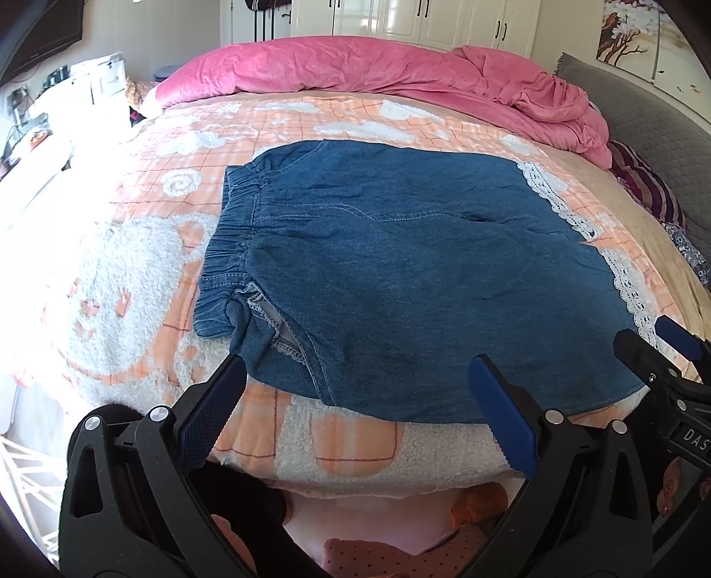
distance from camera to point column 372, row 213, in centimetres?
Maybe 24.6 centimetres.

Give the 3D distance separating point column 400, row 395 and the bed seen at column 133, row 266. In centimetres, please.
Straight line: 25.4 centimetres.

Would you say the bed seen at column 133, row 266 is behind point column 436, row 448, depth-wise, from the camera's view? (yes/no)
yes

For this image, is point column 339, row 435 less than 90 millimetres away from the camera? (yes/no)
no

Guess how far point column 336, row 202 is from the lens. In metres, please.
The camera is 0.252 metres from point column 336, row 202.

